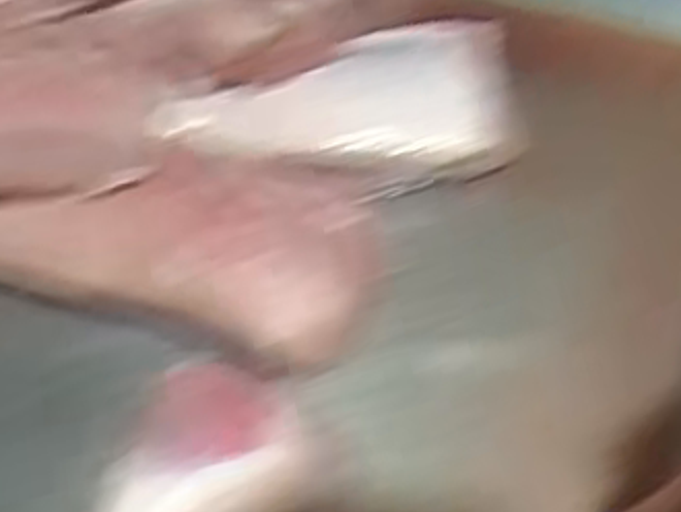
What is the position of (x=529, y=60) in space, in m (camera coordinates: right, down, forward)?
(0.153, -0.158, 1.012)

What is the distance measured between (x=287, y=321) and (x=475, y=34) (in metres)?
0.30

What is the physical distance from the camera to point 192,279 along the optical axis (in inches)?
31.95

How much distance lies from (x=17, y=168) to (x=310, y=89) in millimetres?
227

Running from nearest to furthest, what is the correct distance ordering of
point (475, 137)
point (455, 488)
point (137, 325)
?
point (455, 488)
point (137, 325)
point (475, 137)

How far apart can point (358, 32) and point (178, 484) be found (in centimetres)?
43.2

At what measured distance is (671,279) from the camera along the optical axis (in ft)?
2.96

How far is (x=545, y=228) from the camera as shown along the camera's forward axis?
36.52 inches

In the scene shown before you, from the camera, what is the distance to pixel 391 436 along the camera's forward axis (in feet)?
2.67

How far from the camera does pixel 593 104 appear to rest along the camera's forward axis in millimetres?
1007

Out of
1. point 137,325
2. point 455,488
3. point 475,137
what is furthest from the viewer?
point 475,137

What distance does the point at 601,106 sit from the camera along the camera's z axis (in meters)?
1.01

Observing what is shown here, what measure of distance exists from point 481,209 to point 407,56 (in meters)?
0.14

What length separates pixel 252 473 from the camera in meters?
0.71

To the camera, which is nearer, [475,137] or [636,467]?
[636,467]

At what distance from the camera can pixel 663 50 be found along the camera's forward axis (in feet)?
3.45

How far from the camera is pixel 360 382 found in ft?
2.75

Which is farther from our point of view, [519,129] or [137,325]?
[519,129]

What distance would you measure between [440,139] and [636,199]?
15.6 cm

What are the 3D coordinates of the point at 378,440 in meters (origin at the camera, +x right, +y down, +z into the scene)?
(0.025, 0.119, 0.808)

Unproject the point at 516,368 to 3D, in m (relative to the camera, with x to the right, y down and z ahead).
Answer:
(0.120, 0.077, 0.852)

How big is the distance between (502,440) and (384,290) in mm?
136

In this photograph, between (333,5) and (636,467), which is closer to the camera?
(636,467)
